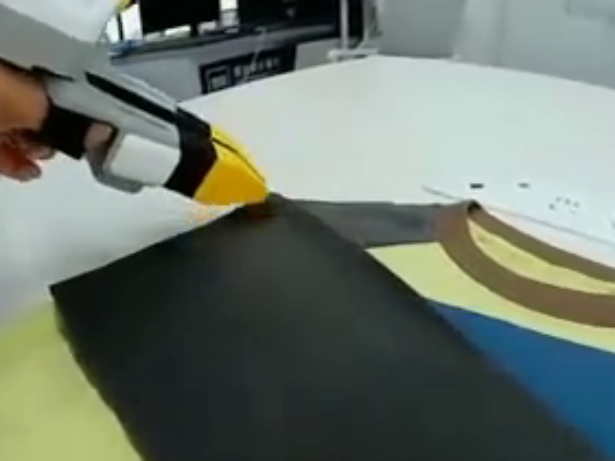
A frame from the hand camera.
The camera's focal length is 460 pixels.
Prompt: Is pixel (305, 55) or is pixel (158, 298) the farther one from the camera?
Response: Pixel (305, 55).

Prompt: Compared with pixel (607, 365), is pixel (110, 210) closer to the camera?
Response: no

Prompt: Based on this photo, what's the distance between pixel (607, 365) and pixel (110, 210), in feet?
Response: About 1.0 ft, straight-line.

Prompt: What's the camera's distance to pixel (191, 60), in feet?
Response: Approximately 6.2 ft.

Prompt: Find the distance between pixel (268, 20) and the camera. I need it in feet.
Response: About 7.6 ft from the camera.

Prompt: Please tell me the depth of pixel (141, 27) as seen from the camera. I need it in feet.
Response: It's roughly 8.0 ft from the lens.

